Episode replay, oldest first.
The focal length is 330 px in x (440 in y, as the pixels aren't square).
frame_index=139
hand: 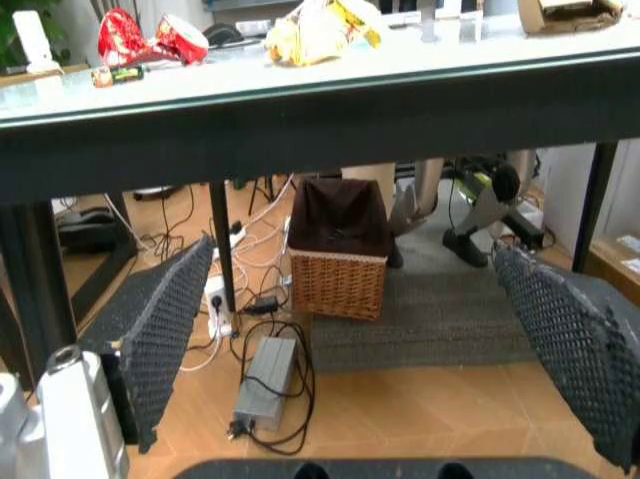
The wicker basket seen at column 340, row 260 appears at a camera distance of 99.8 cm.
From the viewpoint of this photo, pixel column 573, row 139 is 20.6 cm away.
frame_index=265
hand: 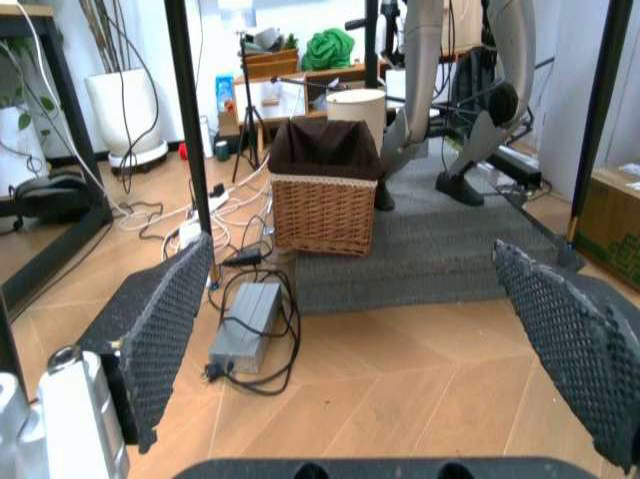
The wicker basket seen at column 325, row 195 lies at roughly 92.1 cm from the camera.
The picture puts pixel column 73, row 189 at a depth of 163.0 cm.
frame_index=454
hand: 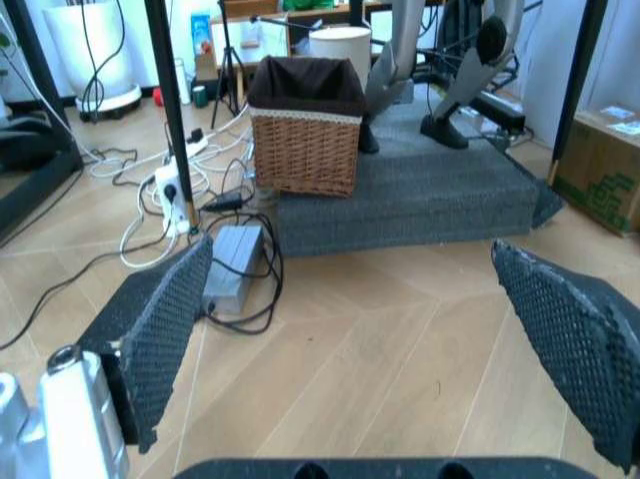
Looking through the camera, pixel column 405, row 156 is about 115.1 cm away.
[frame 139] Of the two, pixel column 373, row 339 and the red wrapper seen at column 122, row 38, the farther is pixel column 373, row 339.
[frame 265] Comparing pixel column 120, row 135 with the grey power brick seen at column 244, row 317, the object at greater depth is pixel column 120, row 135.
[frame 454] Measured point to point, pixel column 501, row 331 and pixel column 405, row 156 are 56.9 cm apart.
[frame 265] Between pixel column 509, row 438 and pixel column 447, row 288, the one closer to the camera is pixel column 509, row 438.
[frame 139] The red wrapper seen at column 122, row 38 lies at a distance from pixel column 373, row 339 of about 88.9 cm.
